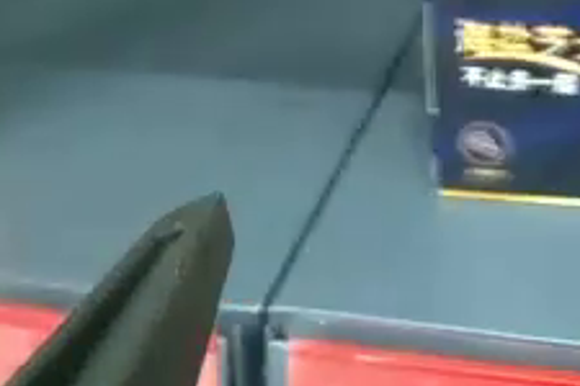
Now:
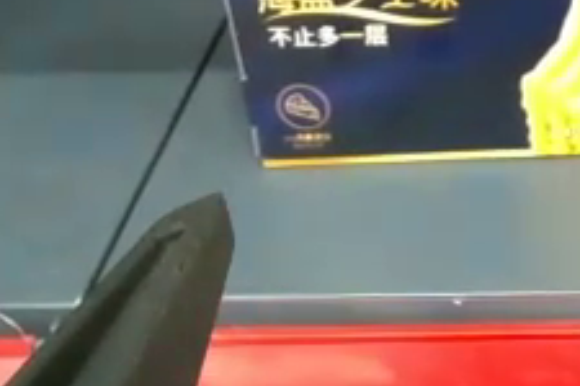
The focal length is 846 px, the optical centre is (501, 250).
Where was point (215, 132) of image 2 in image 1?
[396, 157]
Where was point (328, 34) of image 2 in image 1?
[519, 78]
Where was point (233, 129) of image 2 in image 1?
[413, 156]
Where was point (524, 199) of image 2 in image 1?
out of view
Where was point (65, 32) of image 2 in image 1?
[261, 43]
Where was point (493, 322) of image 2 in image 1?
out of view
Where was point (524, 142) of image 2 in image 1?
out of view
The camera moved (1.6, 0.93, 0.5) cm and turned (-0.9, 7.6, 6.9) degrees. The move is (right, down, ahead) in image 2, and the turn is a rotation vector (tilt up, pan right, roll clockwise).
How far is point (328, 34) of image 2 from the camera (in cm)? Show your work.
Match in image 1: (519, 78)
Lens distortion: small
With the camera's turn undone = (519, 78) rotated by (0.9, -7.6, -6.9) degrees = (385, 69)
Disparity in x = 385 - 328 = 57 px
Pixels from centre = 385 - 501 = -116 px
Depth = (focal length * move right - pixels from centre * move ahead) / disparity = (846 * 1.6 - (-116) * 0.5) / 57 = (1353.6 - (-58)) / 57 = 1411.6 / 57 = 24.8 cm
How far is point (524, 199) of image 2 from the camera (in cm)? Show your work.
Match in image 1: out of view, so can't triangulate
Depth by eye: about 26.4 cm
